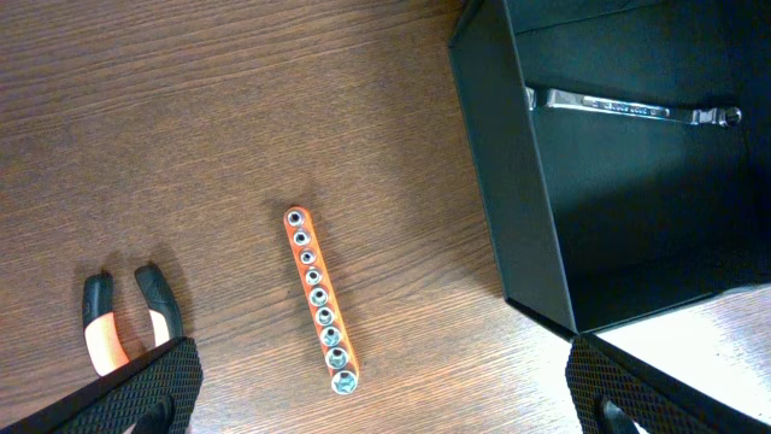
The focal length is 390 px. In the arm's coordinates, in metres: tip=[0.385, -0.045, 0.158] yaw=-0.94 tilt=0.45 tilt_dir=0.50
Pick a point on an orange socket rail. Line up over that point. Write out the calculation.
Orange socket rail: at (298, 222)
Where the gripper would land: (369, 266)
Error right in the picture ~ -0.045 m
Error up in the picture ~ 0.029 m
Picture right, in the arm's axes = (cos(yaw), sin(yaw)) = (cos(-0.94), sin(-0.94)) = (0.590, -0.808)
Picture up, in the arm's axes = (-sin(yaw), cos(yaw)) = (0.808, 0.590)
Move = error right * picture right + error up * picture up = -0.045 * (0.590, -0.808) + 0.029 * (0.808, 0.590) = (-0.003, 0.053) m
Target = tip + move = (0.385, -0.045) + (-0.003, 0.053) = (0.382, 0.008) m
Length of the move = sqrt((-0.003)**2 + 0.053**2) = 0.053 m
Already lined up (within 0.02 m)? 0.053 >= 0.02, so no
